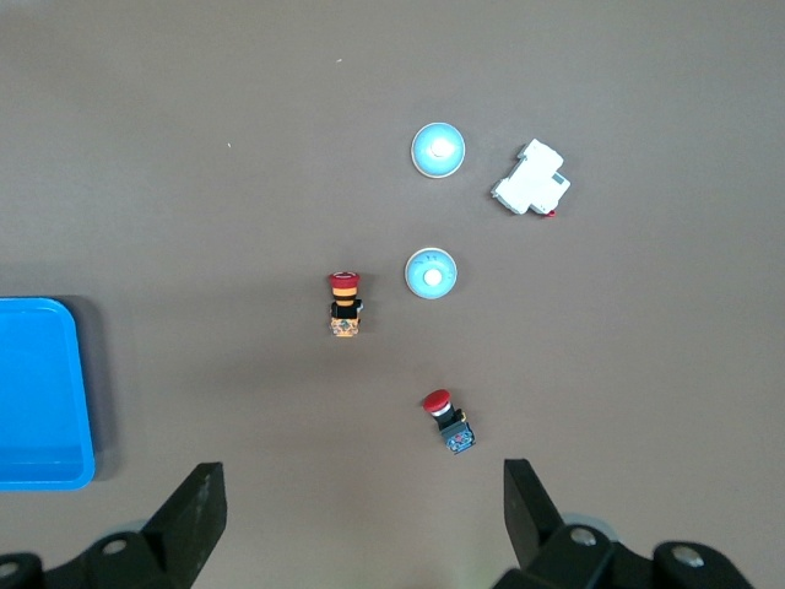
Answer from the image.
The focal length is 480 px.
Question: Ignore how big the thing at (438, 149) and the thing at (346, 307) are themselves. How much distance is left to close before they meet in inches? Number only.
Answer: 5.6

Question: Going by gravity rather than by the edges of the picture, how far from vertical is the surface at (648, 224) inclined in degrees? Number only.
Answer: 90

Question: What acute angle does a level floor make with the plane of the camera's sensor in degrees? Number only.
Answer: 10

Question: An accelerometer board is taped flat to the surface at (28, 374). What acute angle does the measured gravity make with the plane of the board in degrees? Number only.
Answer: 89

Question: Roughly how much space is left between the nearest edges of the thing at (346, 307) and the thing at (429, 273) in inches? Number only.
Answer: 2.2

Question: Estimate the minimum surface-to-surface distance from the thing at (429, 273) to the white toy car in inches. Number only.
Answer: 3.4

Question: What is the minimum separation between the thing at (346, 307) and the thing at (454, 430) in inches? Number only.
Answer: 4.9

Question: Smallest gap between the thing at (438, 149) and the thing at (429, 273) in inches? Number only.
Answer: 3.3

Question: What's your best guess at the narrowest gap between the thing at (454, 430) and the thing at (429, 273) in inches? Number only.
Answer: 4.8

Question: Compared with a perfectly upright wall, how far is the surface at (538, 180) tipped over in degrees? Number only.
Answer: 89

